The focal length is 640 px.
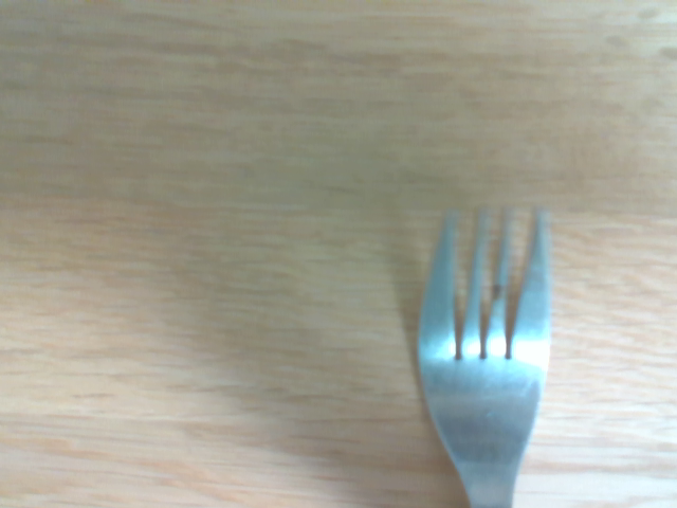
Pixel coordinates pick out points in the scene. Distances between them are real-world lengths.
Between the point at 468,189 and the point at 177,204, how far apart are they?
0.230 feet

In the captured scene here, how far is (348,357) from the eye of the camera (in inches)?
6.15

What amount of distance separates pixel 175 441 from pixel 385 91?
0.099 m

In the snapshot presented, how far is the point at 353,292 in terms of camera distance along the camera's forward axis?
0.510ft

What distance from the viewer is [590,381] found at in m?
0.155

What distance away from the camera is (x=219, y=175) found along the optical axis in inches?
6.09

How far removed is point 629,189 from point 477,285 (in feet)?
0.138

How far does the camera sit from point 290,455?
0.518 ft

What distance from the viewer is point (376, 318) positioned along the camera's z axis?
0.511 ft

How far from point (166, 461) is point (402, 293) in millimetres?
71

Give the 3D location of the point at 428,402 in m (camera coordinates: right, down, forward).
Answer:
(0.022, 0.035, 0.154)

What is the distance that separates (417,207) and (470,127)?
23 mm

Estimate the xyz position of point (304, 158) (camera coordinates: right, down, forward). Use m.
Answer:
(-0.008, -0.024, 0.154)

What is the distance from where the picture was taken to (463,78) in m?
0.152

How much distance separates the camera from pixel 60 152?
15.5 cm

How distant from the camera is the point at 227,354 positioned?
0.514 feet

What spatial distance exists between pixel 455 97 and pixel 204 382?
0.091 m

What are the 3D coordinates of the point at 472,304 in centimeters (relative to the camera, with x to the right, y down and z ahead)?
(3.2, 1.2, 15.4)
